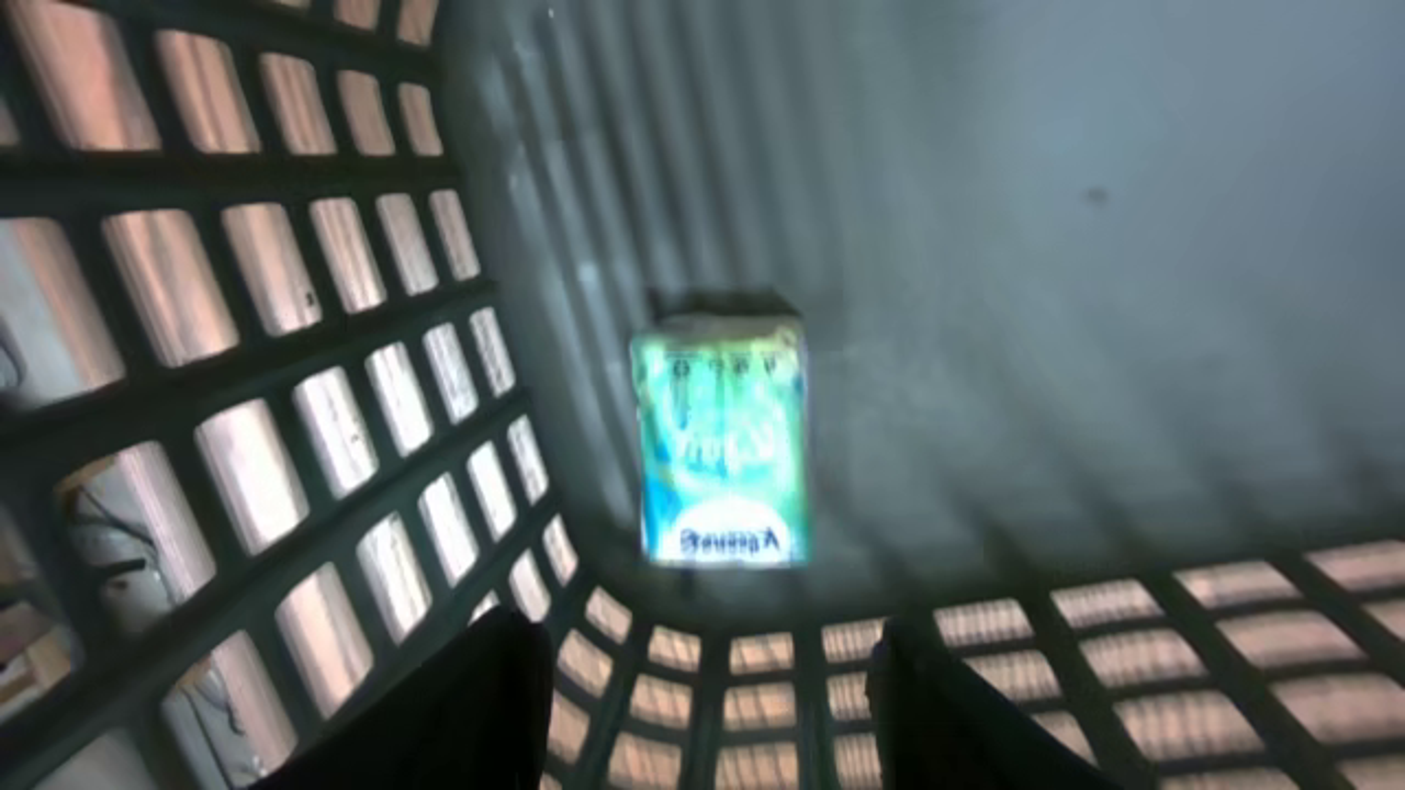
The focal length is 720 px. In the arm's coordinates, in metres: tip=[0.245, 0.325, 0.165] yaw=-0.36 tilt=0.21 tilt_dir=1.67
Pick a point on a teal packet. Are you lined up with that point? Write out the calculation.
Teal packet: pixel (718, 365)
Going straight down, the gripper lands at: (740, 409)
Error right in the picture ≈ -0.006 m
Error up in the picture ≈ 0.013 m
Picture right, in the arm's axes = (cos(yaw), sin(yaw)) = (cos(-0.36), sin(-0.36)) = (0.936, -0.352)
Picture up, in the arm's axes = (-sin(yaw), cos(yaw)) = (0.352, 0.936)
Move = error right × picture right + error up × picture up = -0.006 × (0.936, -0.352) + 0.013 × (0.352, 0.936) = (-0.001, 0.014) m
Target = tip + move = (0.245, 0.325) + (-0.001, 0.014) = (0.244, 0.339) m
Length of the move = √((-0.001)² + 0.014²) = 0.014 m
Lined up (within 0.02 m)? 0.014 < 0.02, so yes
